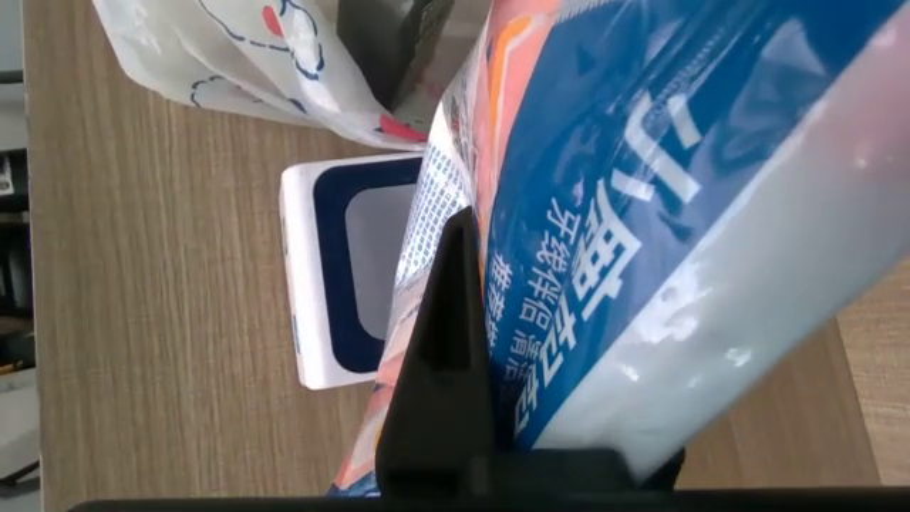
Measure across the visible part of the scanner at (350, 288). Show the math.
Actual span ≈ 9.4 cm
Edges: (350, 158), (350, 384)
Span in the image = 384 − 158 = 226 px
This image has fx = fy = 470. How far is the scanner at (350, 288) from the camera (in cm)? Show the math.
Depth = focal length × actual span ÷ span in the image = 470 × 9.4 ÷ 226 = 19.5 cm
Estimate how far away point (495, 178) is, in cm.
8.6
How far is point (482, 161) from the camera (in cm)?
9.5
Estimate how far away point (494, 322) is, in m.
0.083
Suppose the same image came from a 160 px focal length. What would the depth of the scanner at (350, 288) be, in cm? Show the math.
Depth = focal length × actual span ÷ span in the image = 160 × 9.4 ÷ 226 = 6.7 cm
